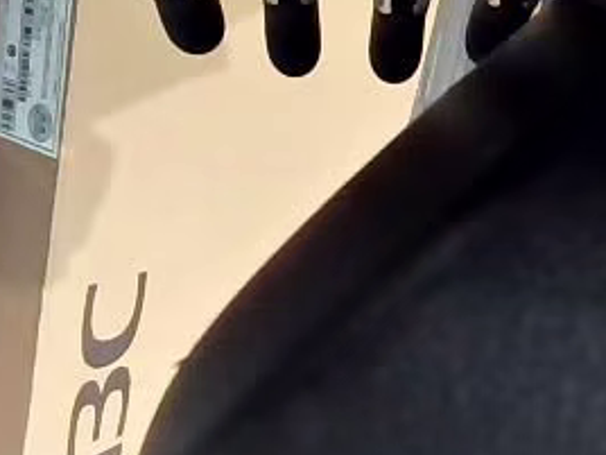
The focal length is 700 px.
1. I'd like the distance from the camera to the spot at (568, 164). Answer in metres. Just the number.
0.076
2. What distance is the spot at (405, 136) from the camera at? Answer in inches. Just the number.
3.5
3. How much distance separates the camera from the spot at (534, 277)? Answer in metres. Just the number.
0.073
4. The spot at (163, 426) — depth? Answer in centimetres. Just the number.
9.8
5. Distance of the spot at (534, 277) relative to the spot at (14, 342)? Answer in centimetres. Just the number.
26.6
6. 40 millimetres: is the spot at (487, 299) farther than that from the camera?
yes
